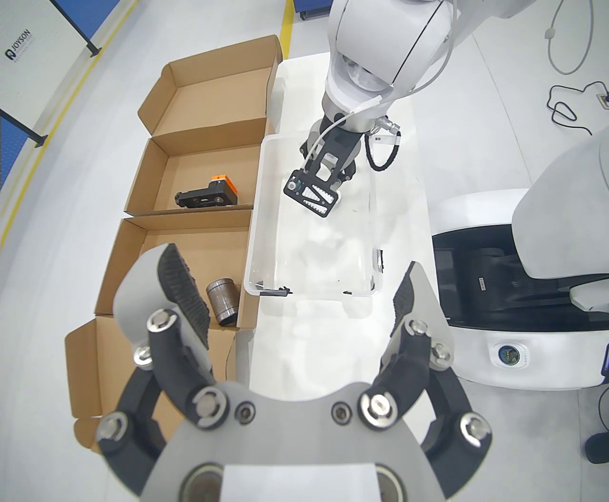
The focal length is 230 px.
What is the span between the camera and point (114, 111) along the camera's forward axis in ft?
6.264

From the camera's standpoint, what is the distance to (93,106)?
202.8cm

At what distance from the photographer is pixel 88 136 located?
73.87 inches

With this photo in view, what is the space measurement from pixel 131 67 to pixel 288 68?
8.499 ft

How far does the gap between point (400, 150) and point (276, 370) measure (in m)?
0.485

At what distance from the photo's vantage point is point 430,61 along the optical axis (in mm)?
179

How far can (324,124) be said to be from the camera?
28.4cm

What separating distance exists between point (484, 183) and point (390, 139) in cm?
106.4

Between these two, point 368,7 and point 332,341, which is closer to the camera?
point 368,7

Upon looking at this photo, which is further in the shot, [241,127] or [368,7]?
[241,127]

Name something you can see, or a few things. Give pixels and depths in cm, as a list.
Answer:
- dark metal cylinder (221, 295): 39.3 cm
- bin (254, 238): 36.4 cm

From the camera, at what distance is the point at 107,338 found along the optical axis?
41.4 centimetres

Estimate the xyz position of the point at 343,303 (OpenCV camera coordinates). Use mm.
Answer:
(82, 87, 393)

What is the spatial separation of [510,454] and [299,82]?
139.8 cm

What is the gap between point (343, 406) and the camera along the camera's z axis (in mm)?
59

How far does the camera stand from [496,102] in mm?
1129

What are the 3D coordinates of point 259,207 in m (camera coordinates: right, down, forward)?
(-0.061, -0.078, 0.385)
